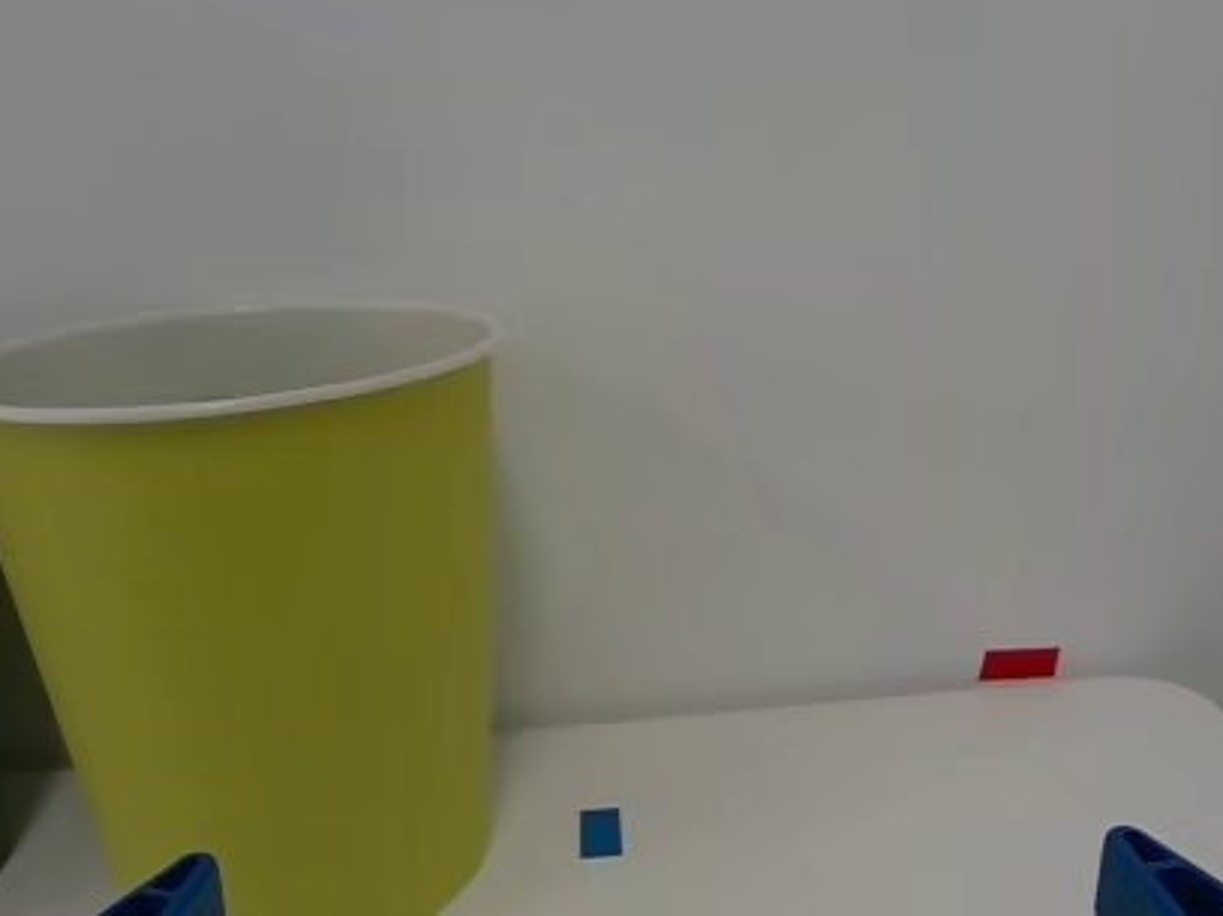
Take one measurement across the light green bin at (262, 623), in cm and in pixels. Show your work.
Actual size ≈ 17.0 cm
Edges: (28, 638), (491, 638)
Size in pixels = 491 - 28 = 463 px
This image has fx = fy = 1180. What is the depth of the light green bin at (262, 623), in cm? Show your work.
Distance from the camera = focal length · actual size / size in pixels = 1180 · 17.0 / 463 = 43.3 cm
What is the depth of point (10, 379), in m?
0.465
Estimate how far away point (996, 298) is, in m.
0.579
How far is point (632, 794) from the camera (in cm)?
56.9
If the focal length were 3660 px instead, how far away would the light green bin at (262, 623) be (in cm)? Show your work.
Distance from the camera = focal length · actual size / size in pixels = 3660 · 17.0 / 463 = 134.4 cm
